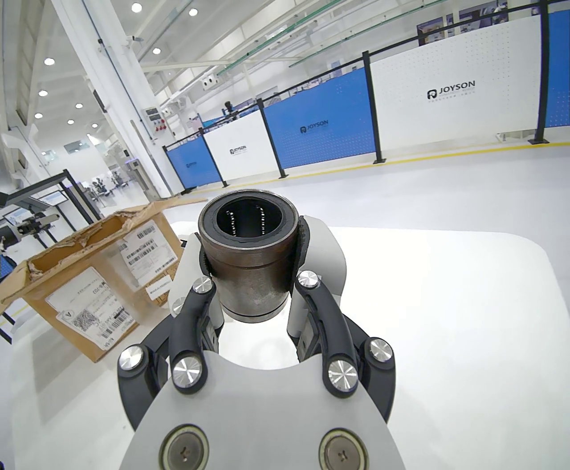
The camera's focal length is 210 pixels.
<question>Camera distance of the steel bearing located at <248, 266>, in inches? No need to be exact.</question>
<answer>Approximately 4 in.</answer>
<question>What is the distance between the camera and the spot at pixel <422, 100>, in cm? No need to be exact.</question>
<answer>Approximately 213 cm.</answer>
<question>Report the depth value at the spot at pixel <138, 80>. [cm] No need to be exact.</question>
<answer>Approximately 409 cm.</answer>
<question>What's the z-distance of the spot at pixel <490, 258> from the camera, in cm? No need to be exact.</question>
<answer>Approximately 26 cm.</answer>
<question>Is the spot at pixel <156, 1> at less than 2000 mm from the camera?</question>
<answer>No.</answer>
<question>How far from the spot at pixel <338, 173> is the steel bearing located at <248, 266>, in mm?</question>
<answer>Approximately 2914 mm.</answer>
